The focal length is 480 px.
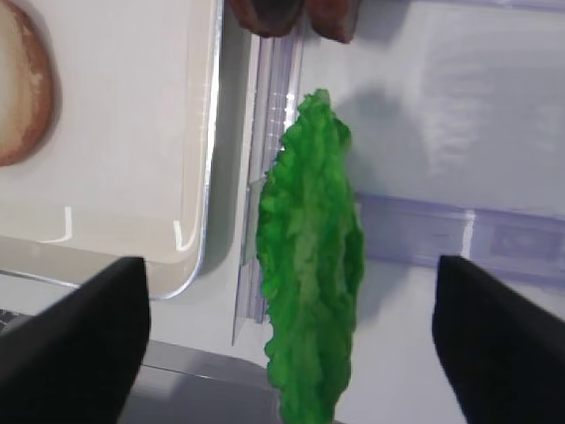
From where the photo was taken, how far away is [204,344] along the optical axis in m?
0.282

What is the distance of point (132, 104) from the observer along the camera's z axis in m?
0.257

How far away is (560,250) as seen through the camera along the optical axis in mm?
231

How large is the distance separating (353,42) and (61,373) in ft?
0.642

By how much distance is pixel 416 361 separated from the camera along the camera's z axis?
10.21 inches

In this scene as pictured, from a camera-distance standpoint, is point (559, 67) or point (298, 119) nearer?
point (298, 119)

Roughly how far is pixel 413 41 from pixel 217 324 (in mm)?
181

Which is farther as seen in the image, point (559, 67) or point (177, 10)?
point (177, 10)

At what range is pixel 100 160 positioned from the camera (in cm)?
26.7

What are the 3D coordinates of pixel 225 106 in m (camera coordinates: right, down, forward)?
(-0.029, -0.054, 0.247)

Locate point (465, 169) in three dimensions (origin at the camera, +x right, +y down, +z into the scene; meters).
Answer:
(0.088, -0.020, 0.231)

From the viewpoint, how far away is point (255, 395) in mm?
549

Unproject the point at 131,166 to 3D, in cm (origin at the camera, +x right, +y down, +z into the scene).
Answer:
(-8.2, -2.5, 26.5)

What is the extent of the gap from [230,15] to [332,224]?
13.3cm

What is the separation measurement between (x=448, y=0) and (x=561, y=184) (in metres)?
0.100

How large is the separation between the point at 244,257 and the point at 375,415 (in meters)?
0.112

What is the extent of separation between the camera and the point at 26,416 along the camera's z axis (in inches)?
2.79

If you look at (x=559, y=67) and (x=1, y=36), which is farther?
(x=1, y=36)

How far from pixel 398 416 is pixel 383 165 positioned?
0.137 metres

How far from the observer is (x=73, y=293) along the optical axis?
0.328 ft

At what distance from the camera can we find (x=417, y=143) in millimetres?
233

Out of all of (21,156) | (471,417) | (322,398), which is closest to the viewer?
(471,417)

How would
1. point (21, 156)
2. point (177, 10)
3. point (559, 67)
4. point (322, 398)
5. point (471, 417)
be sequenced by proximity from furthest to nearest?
point (21, 156) → point (177, 10) → point (559, 67) → point (322, 398) → point (471, 417)
